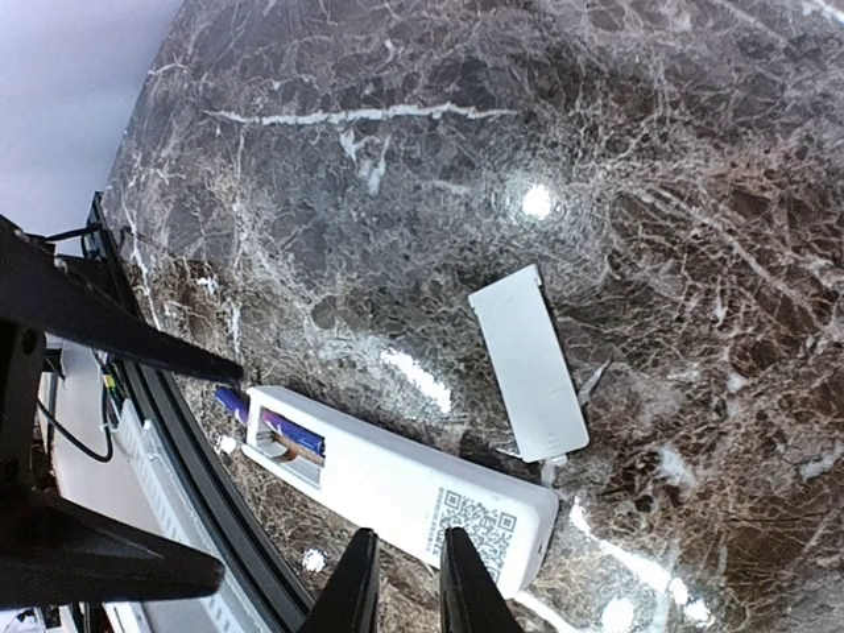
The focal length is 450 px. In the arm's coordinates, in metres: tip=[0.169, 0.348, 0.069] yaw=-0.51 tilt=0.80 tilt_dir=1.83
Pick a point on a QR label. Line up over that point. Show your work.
QR label: at (491, 528)
Where the gripper would land: (492, 501)
Gap right in the picture ≈ 0.000 m
Gap up in the picture ≈ -0.009 m
Picture right, in the arm's axes = (cos(yaw), sin(yaw)) = (cos(-0.51), sin(-0.51)) = (0.873, -0.488)
Picture up, in the arm's axes = (-sin(yaw), cos(yaw)) = (0.488, 0.873)
Move = gap right * picture right + gap up * picture up = 0.000 * (0.873, -0.488) + (-0.009) * (0.488, 0.873) = (-0.004, -0.008) m
New position = tip + move = (0.169, 0.348) + (-0.004, -0.008) = (0.165, 0.340) m
Distance to move = sqrt((-0.004)^2 + (-0.008)^2) = 0.009 m
Lined up to begin with (within 0.02 m)? 0.009 < 0.02, so yes
